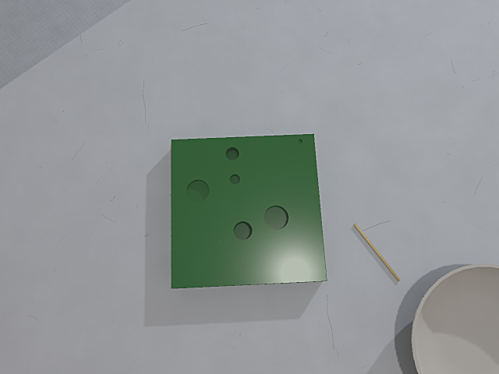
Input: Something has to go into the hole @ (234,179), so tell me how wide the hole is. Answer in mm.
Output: 11mm
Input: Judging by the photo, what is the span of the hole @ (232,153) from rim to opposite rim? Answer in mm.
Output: 15mm
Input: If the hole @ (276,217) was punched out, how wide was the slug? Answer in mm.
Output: 26mm
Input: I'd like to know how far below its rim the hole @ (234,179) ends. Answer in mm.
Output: 7mm
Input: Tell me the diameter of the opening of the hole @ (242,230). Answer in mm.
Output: 20mm
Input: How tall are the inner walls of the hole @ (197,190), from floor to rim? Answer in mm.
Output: 5mm
